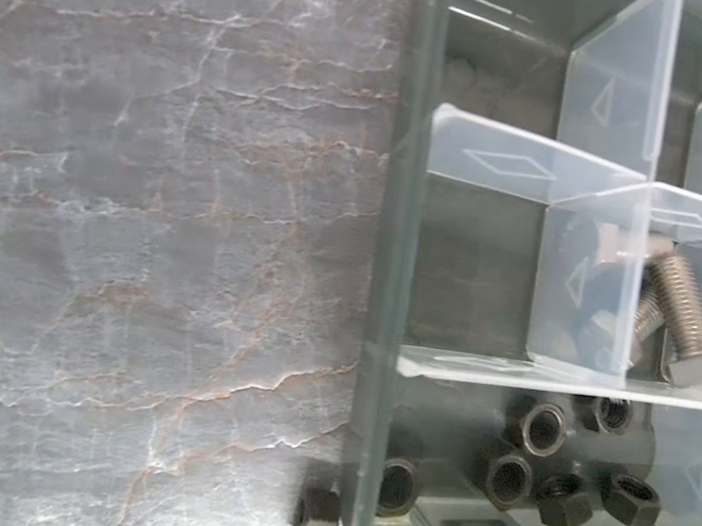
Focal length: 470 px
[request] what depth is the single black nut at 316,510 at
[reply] about 0.159 m
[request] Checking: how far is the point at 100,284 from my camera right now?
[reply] about 0.162 m
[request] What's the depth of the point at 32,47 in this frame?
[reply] about 0.162 m
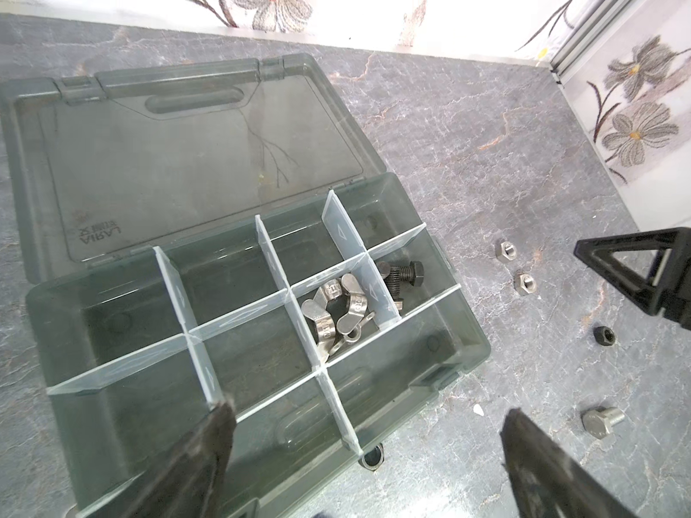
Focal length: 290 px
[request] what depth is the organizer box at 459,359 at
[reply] about 0.273 m
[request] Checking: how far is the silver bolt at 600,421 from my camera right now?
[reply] about 0.294 m
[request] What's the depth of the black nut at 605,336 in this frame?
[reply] about 0.344 m
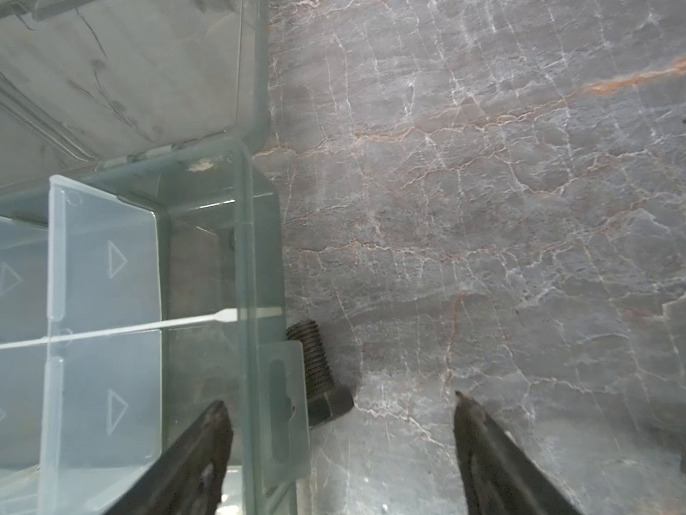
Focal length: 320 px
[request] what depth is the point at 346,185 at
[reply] about 0.163 m
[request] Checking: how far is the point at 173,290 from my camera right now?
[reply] about 0.174 m
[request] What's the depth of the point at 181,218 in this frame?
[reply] about 0.179 m
